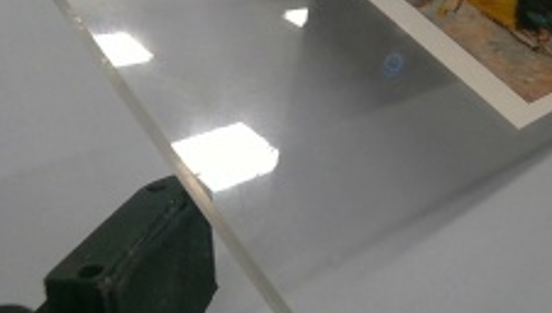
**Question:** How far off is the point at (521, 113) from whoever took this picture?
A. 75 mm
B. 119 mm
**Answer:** B

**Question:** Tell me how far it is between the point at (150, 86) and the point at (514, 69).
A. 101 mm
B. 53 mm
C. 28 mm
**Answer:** A

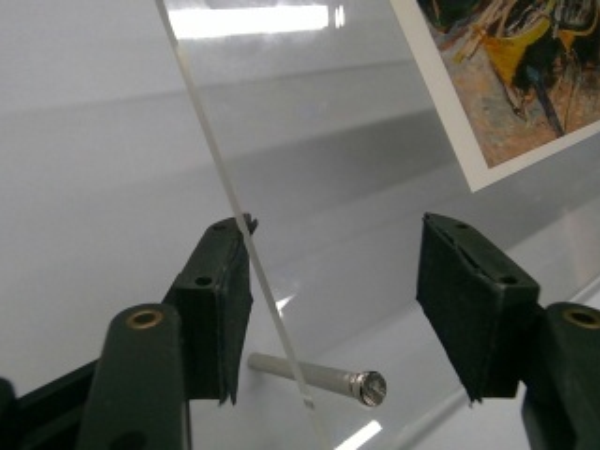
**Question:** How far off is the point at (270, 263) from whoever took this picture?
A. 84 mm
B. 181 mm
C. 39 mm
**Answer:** B

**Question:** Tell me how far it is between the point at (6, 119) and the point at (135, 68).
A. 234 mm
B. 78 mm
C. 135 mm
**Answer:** B

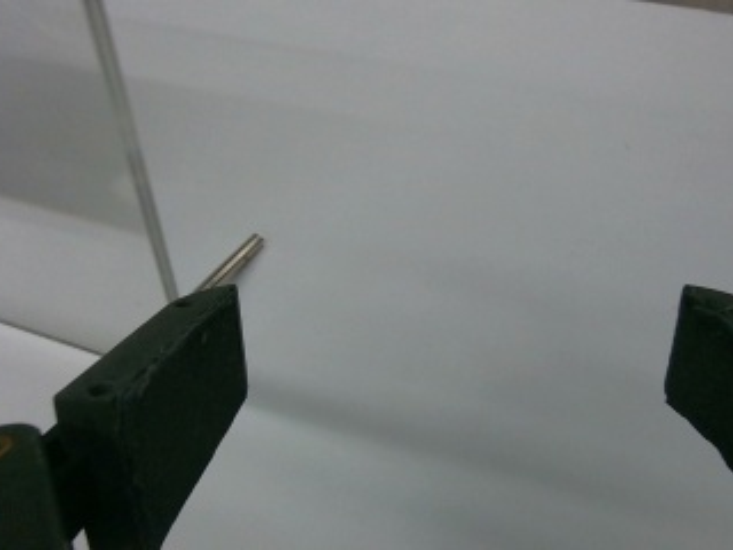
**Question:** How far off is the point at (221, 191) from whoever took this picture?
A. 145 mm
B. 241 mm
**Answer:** B

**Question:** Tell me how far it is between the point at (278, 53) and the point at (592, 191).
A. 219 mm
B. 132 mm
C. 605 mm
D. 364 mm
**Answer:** A

